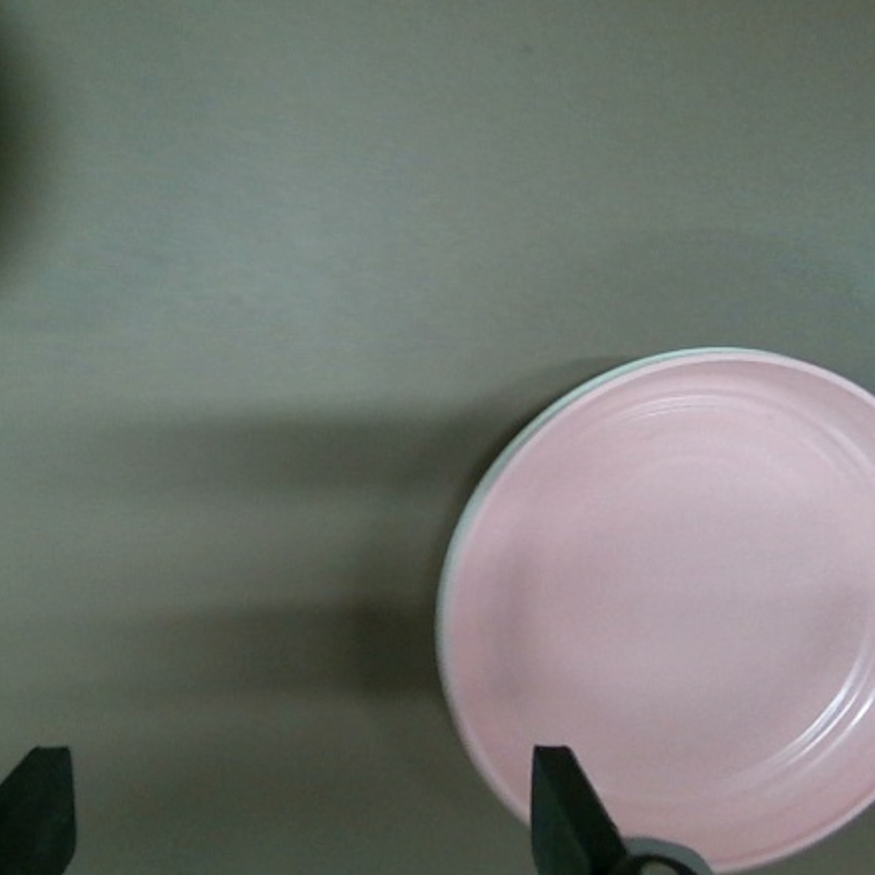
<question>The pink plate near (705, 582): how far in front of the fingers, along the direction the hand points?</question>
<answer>14.2 cm</answer>
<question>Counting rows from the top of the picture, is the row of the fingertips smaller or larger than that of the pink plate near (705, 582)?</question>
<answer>larger</answer>
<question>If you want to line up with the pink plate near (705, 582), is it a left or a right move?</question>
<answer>right</answer>
